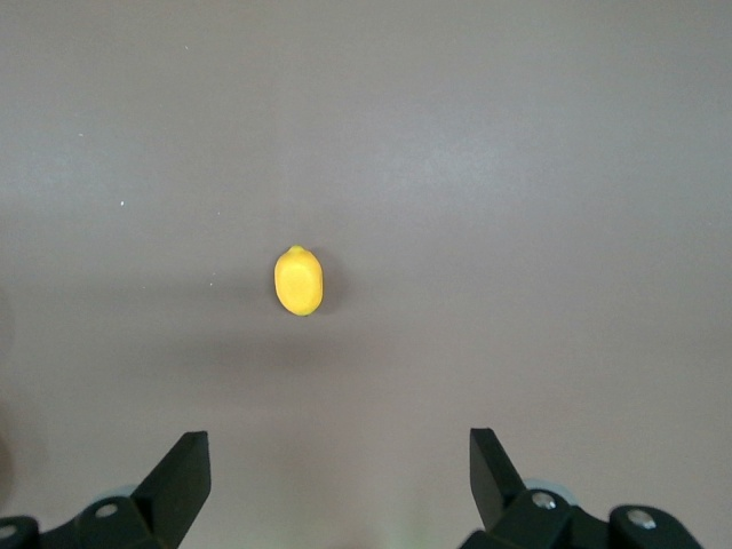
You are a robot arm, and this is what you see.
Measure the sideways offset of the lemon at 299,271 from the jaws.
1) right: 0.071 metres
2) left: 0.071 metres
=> 2
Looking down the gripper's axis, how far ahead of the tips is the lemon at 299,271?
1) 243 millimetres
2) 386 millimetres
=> 2
